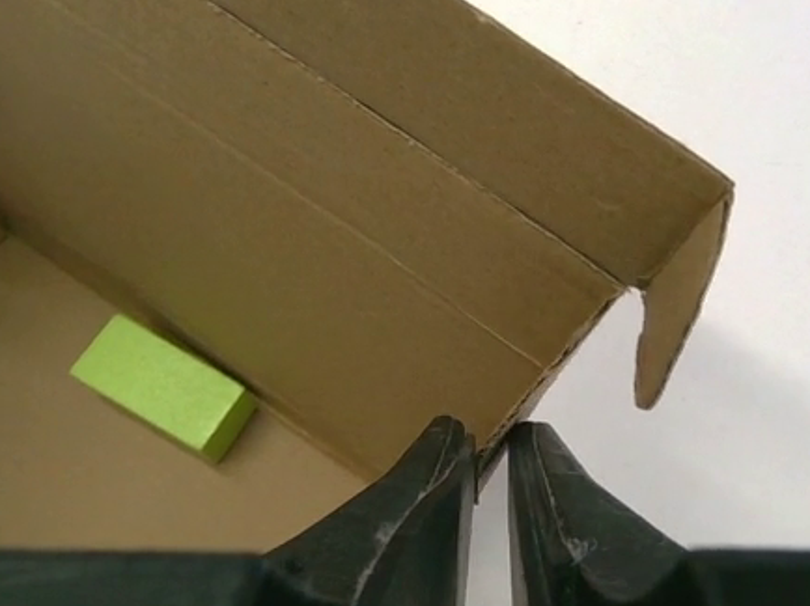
Query: Which gripper side, right or left, should face away from the small green block at (135, 368) for a sideways push, as the camera sees it?
Options: right | left
Result: right
Query: Which way should the camera pan to bring the small green block at (135, 368) to the centre of the view, left or right?
Options: right | left
Result: left
